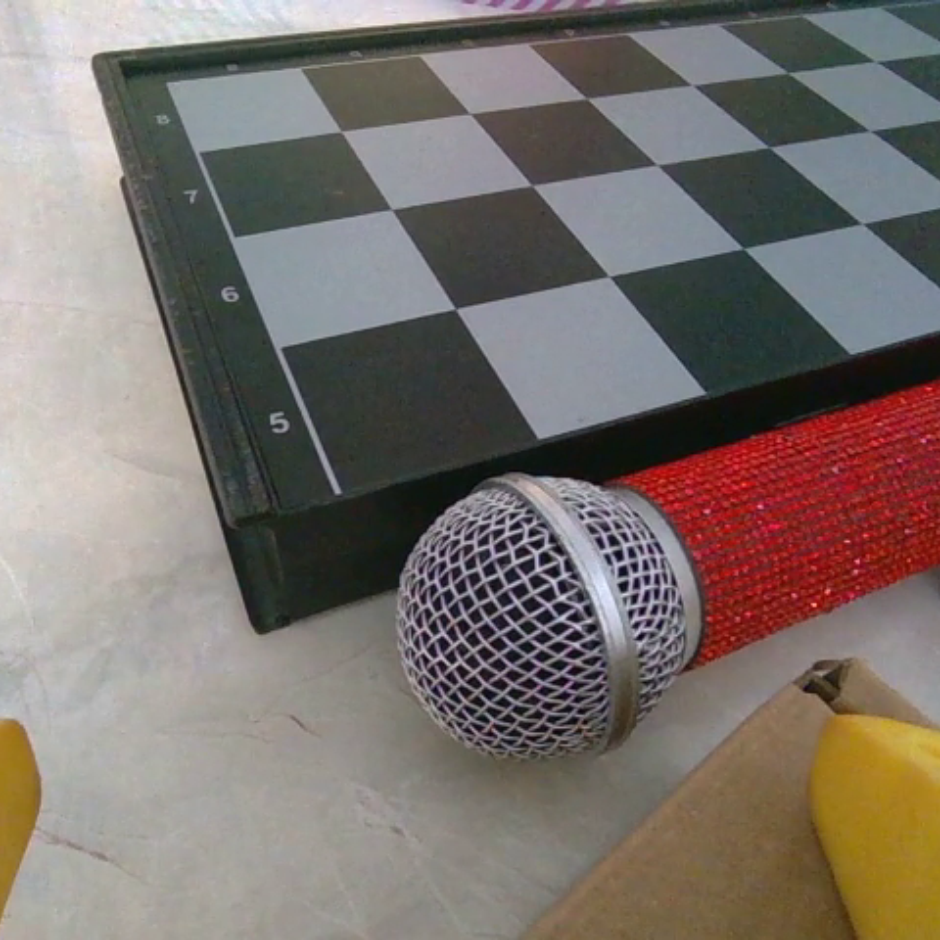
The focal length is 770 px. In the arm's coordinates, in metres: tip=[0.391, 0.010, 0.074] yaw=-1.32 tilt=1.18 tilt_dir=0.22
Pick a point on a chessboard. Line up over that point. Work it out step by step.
Chessboard: pixel (598, 243)
Where the gripper would land: (392, 882)
Error right in the image: about 0.045 m
Error up in the image: about 0.132 m
Image right, in the arm's axes = (cos(yaw), sin(yaw)) = (cos(-1.32), sin(-1.32)) = (0.248, -0.969)
Image up, in the arm's axes = (-sin(yaw), cos(yaw)) = (0.969, 0.248)
Move = error right * image right + error up * image up = 0.045 * (0.248, -0.969) + 0.132 * (0.969, 0.248) = (0.139, -0.011) m
Target = tip + move = (0.391, 0.010) + (0.139, -0.011) = (0.530, -0.001) m
Length of the move = sqrt(0.139^2 + (-0.011)^2) = 0.139 m
Lined up to begin with (within 0.02 m)? 0.139 >= 0.02, so no
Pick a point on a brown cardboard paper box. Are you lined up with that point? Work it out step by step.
Brown cardboard paper box: pixel (725, 862)
Where the gripper would land: (392, 882)
Error right in the image: about 0.039 m
Error up in the image: about -0.008 m (measured in the arm's xy plane; from this camera angle, the point appears above the landing spot)
Image right, in the arm's axes = (cos(yaw), sin(yaw)) = (cos(-1.32), sin(-1.32)) = (0.248, -0.969)
Image up, in the arm's axes = (-sin(yaw), cos(yaw)) = (0.969, 0.248)
Move = error right * image right + error up * image up = 0.039 * (0.248, -0.969) + (-0.008) * (0.969, 0.248) = (0.002, -0.040) m
Target = tip + move = (0.391, 0.010) + (0.002, -0.040) = (0.393, -0.030) m
Length of the move = sqrt(0.002^2 + (-0.040)^2) = 0.040 m
Lined up (within 0.02 m)? 0.040 >= 0.02, so no
